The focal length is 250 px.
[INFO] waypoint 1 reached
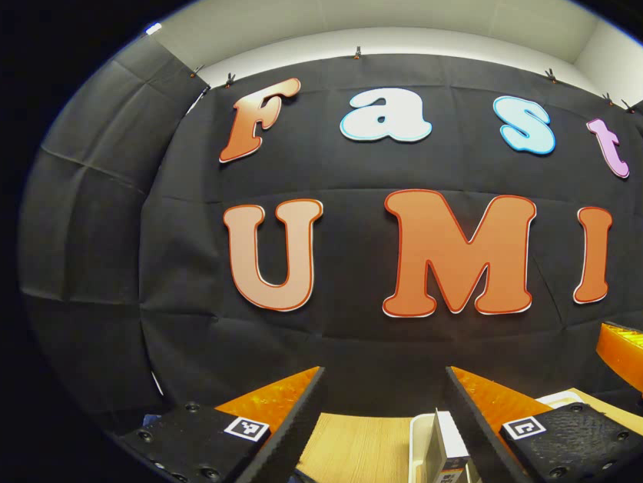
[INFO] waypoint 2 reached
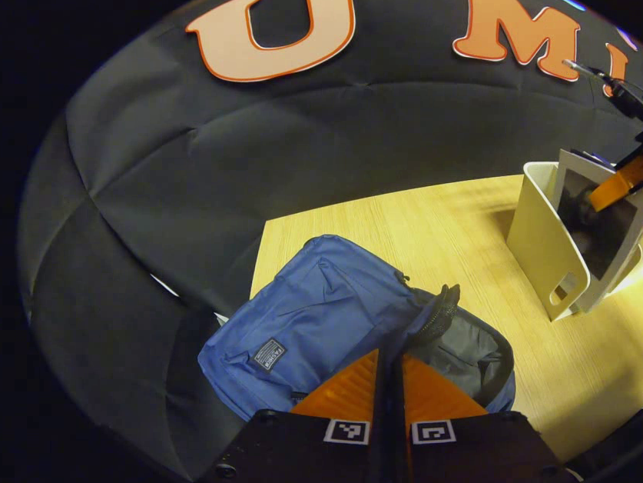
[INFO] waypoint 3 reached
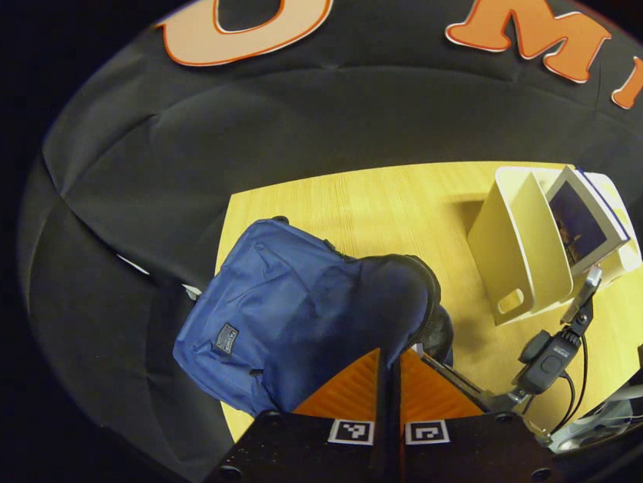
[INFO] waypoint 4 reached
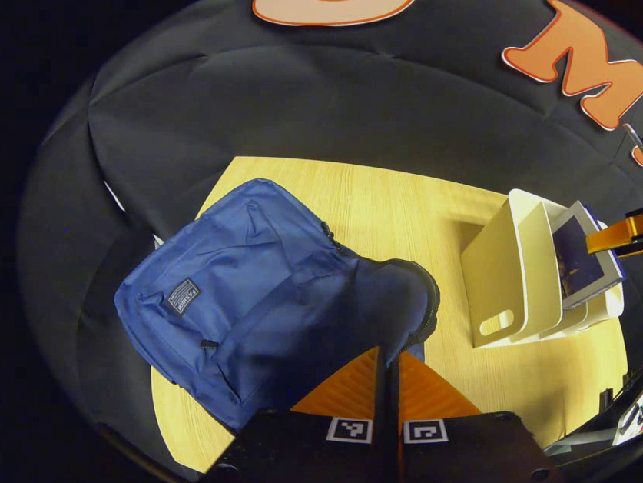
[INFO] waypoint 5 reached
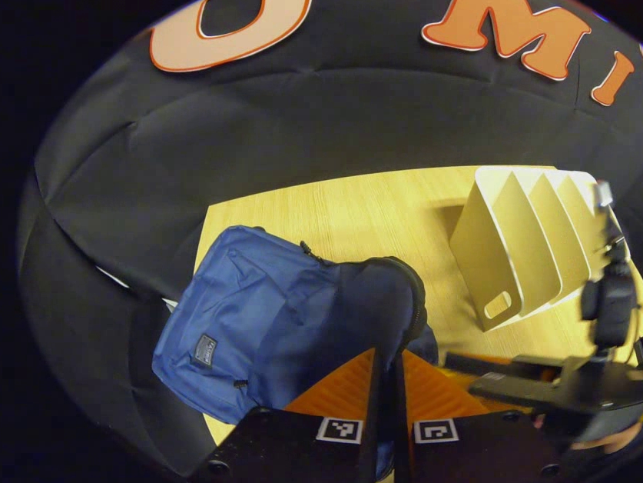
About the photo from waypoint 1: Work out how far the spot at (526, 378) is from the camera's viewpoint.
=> Approximately 366 mm.
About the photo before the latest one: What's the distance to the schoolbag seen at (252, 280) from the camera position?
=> Roughly 310 mm.
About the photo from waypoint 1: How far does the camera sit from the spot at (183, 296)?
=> Looks like 676 mm.
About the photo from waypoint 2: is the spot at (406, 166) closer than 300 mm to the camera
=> nope
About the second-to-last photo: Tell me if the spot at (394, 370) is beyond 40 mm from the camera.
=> yep
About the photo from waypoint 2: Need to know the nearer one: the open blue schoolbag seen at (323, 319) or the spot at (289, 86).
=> The open blue schoolbag seen at (323, 319), by the look of it.
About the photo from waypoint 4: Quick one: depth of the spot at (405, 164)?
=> It's roughly 542 mm from the lens.
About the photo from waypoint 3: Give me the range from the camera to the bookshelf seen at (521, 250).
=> Roughly 255 mm.
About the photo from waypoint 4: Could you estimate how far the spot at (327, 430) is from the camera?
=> Approximately 59 mm.
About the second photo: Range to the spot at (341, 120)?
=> The depth is 432 mm.
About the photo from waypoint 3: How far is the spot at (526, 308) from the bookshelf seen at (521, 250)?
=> I get 95 mm.
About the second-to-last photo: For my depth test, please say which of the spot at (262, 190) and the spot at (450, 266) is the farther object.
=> Looks like the spot at (450, 266).
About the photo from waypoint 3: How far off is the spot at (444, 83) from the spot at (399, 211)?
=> Around 328 mm.
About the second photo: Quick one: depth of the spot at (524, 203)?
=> Maybe 313 mm.
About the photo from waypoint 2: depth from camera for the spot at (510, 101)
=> Roughly 341 mm from the viewpoint.
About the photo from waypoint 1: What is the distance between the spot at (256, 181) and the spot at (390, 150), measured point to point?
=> Approximately 369 mm.
